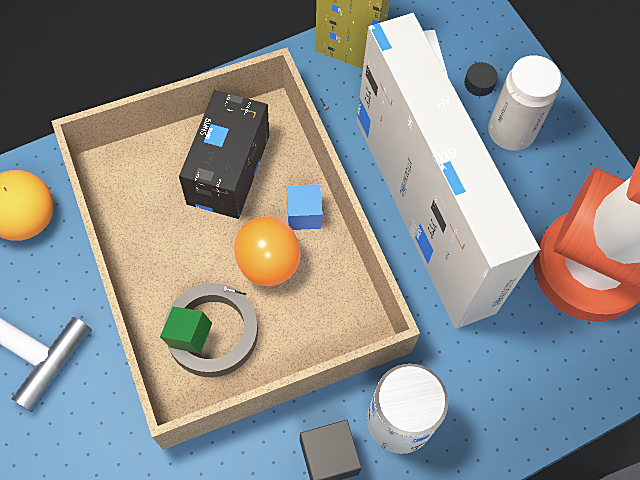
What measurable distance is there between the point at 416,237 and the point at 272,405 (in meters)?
0.263

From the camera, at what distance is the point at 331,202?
103.4 centimetres

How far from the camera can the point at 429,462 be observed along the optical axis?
2.995ft

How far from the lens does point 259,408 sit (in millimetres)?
915

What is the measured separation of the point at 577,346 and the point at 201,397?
0.439 m

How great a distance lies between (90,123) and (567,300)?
604 mm

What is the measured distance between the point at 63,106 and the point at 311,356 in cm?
117.7

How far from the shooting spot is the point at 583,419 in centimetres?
93.6

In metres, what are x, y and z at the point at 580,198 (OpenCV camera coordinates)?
(0.283, -0.045, 0.903)

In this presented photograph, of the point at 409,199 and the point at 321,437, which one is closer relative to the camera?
the point at 321,437

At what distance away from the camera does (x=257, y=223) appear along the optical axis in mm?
939

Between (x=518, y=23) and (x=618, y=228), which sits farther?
(x=518, y=23)

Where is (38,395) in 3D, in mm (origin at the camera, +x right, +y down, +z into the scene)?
(-309, 171, 912)

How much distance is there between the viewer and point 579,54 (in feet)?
6.494

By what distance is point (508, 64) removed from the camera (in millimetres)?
1128

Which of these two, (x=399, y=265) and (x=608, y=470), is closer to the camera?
(x=399, y=265)

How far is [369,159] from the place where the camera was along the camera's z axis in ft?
3.489
